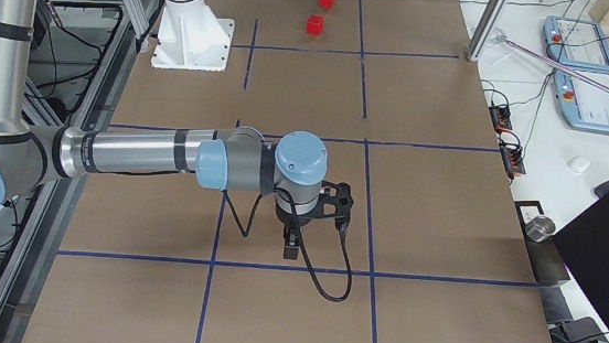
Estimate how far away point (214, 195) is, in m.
1.135
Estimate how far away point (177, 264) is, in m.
1.023
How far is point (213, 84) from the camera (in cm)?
138.2
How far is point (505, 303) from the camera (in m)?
0.965
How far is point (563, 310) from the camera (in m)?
1.030
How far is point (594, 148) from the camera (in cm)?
135.5
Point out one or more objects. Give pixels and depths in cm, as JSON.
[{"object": "steel cup", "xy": [540, 228], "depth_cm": 108.9}, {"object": "orange black connector box one", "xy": [500, 114], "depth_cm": 138.5}, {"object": "orange black connector box two", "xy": [511, 152], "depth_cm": 129.5}]
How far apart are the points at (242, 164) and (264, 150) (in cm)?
3.9
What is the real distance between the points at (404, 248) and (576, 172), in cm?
69.2
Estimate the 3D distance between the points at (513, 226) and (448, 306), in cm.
29.8
